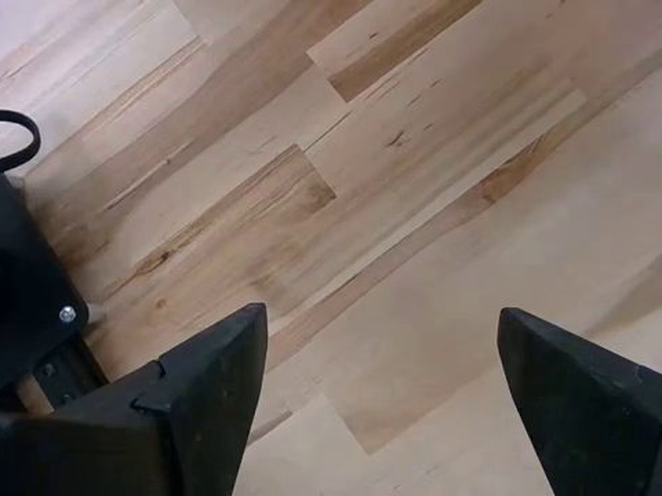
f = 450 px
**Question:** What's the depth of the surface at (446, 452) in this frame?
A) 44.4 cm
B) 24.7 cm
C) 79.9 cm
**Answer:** B

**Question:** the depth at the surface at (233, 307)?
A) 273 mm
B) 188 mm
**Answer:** A

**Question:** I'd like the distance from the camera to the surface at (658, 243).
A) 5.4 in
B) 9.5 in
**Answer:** B

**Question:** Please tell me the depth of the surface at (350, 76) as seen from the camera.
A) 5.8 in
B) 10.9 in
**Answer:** B

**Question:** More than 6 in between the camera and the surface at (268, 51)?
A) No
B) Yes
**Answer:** B

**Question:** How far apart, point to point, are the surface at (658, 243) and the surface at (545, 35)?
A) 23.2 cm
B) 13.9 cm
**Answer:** B

